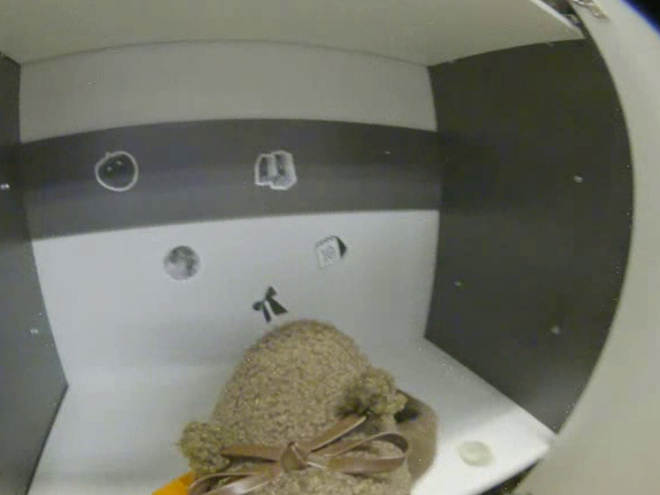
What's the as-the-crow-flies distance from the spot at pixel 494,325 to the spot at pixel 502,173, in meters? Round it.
~0.20 m
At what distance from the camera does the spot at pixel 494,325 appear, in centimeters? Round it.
~43 cm
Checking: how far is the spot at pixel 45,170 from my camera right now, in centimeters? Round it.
~30 cm
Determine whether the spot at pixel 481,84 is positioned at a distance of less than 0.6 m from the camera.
Yes
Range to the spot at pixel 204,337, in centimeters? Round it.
~42 cm
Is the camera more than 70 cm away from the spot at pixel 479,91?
No
